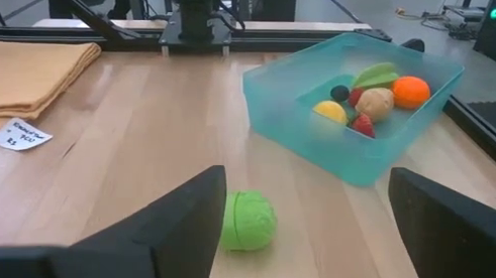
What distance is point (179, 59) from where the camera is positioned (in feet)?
1.915

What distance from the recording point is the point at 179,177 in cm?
34.1

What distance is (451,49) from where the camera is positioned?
2896mm

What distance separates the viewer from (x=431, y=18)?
3.377m

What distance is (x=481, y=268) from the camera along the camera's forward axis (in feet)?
0.202

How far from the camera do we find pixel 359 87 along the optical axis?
1.480ft

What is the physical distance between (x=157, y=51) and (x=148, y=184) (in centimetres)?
34.4

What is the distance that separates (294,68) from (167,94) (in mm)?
184

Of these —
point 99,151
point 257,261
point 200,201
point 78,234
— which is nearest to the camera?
point 200,201

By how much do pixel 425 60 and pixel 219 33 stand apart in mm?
356

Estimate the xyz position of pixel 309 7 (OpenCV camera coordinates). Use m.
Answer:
(0.669, -1.429, 3.492)

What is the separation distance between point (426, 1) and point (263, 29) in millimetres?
3944

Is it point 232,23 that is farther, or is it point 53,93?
point 232,23

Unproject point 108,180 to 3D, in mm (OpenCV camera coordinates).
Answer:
(-137, 40, 338)

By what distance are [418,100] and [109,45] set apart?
51.6cm

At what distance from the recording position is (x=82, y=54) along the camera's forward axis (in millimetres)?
528

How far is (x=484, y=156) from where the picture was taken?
36.7cm

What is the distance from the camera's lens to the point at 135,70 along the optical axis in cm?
53.7

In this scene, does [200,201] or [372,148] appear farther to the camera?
[372,148]

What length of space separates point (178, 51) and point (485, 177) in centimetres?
50.0

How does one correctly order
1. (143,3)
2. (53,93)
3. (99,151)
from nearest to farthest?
(99,151)
(53,93)
(143,3)

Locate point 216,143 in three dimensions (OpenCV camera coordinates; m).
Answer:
(-0.035, 0.005, 0.387)

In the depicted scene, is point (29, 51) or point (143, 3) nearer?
point (29, 51)
